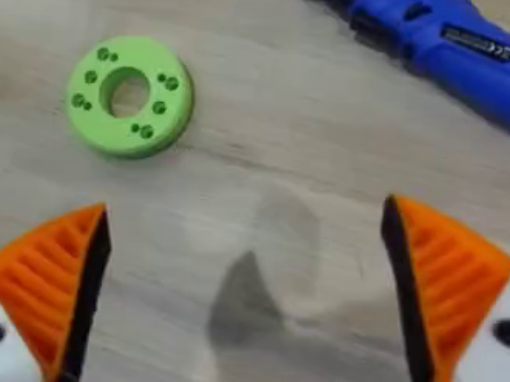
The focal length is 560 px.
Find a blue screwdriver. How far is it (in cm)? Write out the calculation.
Position in the image: (421, 23)
Endpoints: (436, 81), (479, 12)
Size in pixels = √((479 - 436)² + (81 - 12)²) = 81 px
Physical size ≈ 4.9 cm
Distance = focal length · physical size / size in pixels = 560 · 4.9 / 81 = 33.9 cm
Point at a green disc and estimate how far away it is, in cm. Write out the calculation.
Position in the image: (137, 134)
Endpoints: (67, 97), (191, 97)
Size in pixels = 191 - 67 = 124 px
Physical size ≈ 9.2 cm
Distance = focal length · physical size / size in pixels = 560 · 9.2 / 124 = 41.5 cm
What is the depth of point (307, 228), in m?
0.38
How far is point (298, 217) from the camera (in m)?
0.39
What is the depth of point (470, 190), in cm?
37.3
